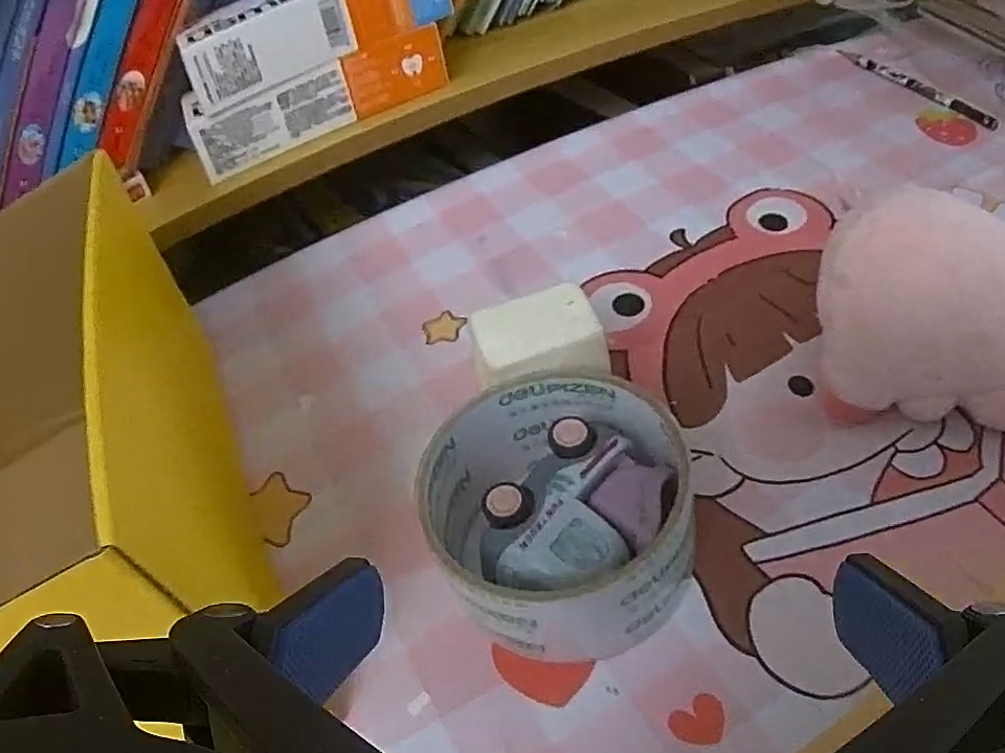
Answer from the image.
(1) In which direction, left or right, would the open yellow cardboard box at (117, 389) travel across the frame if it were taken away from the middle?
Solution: left
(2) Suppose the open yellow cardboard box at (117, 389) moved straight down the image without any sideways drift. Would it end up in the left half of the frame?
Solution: yes
